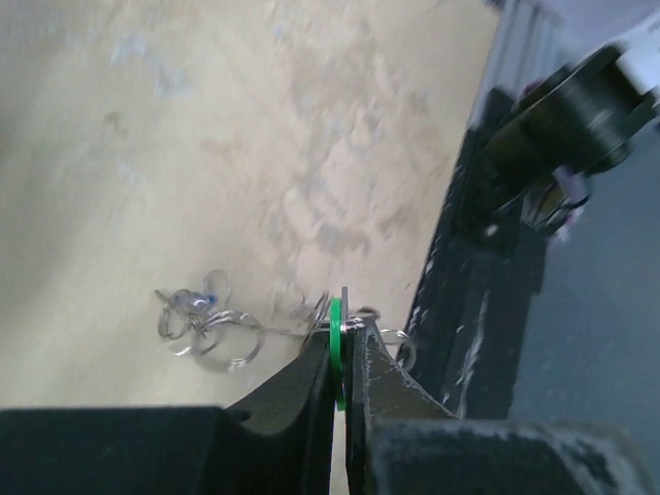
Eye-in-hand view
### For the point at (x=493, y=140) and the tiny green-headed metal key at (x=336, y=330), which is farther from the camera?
the point at (x=493, y=140)

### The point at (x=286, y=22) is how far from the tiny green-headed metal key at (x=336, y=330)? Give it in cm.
36.6 cm

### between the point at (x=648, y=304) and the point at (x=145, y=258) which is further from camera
the point at (x=648, y=304)

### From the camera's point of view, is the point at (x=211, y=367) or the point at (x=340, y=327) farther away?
the point at (x=211, y=367)

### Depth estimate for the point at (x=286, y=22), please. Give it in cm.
40.9 cm

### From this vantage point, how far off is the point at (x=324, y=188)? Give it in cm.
37.0 cm

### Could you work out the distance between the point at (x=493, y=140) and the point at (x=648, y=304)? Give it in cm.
27.3 cm

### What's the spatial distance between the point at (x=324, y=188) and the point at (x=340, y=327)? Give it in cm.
25.0 cm

